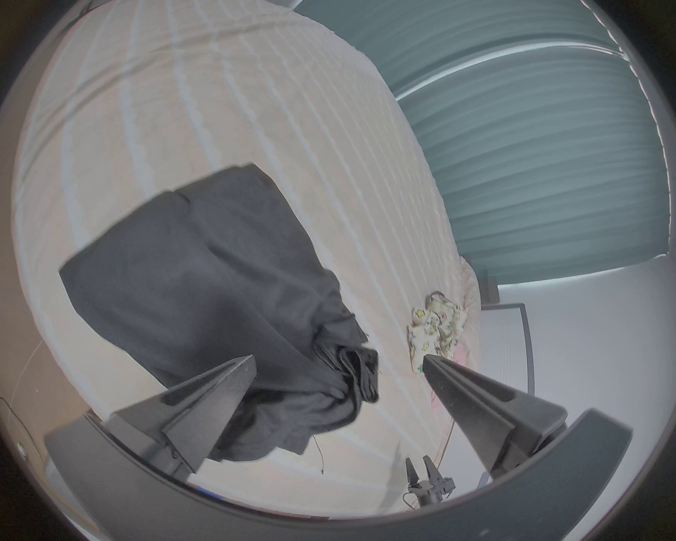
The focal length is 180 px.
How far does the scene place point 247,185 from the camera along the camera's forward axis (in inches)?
6.44

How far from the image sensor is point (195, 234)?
0.405 ft

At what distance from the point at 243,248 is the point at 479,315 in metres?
1.490

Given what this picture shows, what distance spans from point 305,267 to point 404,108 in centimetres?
160.1

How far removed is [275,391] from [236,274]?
11.8 cm

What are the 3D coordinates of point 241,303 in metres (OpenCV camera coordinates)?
(-0.083, 0.028, 0.145)

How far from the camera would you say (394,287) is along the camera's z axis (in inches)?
15.17

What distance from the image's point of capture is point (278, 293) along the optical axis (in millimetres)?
174

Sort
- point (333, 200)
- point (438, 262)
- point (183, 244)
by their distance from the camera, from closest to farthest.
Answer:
point (183, 244) < point (333, 200) < point (438, 262)

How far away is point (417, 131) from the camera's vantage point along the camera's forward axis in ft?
3.687

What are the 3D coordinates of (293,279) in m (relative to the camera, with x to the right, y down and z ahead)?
(-0.046, 0.009, 0.189)

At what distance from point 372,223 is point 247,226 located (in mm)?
256

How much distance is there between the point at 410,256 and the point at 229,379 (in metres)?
0.485

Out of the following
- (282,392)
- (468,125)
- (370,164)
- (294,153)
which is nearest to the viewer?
(282,392)

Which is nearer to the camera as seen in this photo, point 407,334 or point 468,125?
point 407,334

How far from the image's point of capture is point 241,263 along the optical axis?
14.9 centimetres

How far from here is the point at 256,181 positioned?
0.169 meters

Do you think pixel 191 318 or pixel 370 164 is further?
pixel 370 164

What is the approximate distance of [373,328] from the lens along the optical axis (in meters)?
0.312

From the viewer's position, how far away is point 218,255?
0.452 ft

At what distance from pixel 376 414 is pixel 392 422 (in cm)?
9.0

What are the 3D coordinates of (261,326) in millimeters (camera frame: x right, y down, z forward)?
(-68, 50, 154)
